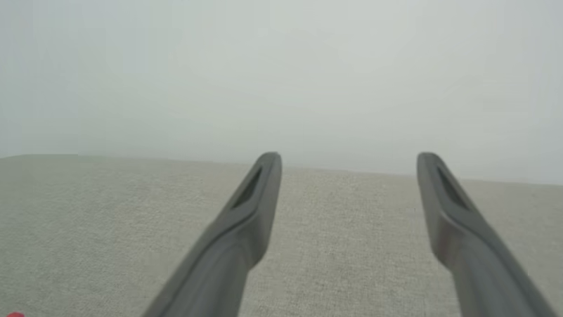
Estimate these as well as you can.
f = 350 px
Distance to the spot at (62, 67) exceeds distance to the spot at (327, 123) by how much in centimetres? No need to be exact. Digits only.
17
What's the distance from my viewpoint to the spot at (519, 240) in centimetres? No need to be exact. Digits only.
33
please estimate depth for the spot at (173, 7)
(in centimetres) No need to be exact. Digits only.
66
